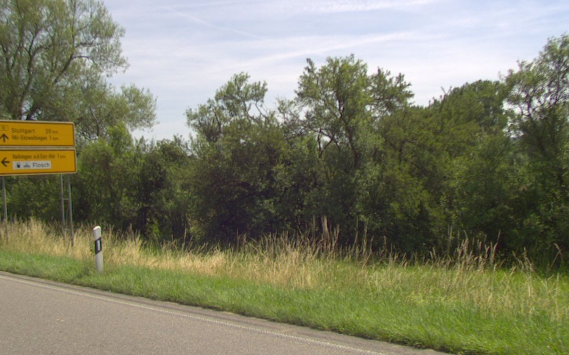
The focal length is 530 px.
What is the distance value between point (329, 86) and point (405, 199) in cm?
429

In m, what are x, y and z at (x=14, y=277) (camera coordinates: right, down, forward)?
(-5.33, 1.92, 9.90)

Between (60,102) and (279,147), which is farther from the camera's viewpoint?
(60,102)

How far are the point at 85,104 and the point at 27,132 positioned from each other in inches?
695

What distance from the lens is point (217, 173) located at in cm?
1877

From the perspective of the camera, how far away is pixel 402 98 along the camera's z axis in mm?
20323

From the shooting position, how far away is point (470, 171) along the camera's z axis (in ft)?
57.1

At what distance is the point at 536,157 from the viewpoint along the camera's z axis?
1567 centimetres

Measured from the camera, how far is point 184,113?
21995 millimetres

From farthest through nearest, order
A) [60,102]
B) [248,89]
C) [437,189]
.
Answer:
[60,102], [248,89], [437,189]

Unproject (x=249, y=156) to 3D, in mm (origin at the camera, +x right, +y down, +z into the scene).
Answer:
(-1218, -709, 18129)

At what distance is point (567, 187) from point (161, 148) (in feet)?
49.8

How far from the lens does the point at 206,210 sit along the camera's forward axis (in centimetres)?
1819

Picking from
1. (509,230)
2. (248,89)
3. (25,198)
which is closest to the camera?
(509,230)

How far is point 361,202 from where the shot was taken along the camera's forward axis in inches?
688

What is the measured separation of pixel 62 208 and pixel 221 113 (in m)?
8.22

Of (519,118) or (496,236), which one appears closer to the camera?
(496,236)

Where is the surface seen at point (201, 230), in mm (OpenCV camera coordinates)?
(-3110, 1901, 19375)

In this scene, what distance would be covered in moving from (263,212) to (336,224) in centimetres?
251

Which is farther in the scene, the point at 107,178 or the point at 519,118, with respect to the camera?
the point at 107,178

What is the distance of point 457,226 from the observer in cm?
1621

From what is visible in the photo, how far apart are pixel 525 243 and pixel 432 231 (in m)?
2.65

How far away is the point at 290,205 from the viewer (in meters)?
19.1
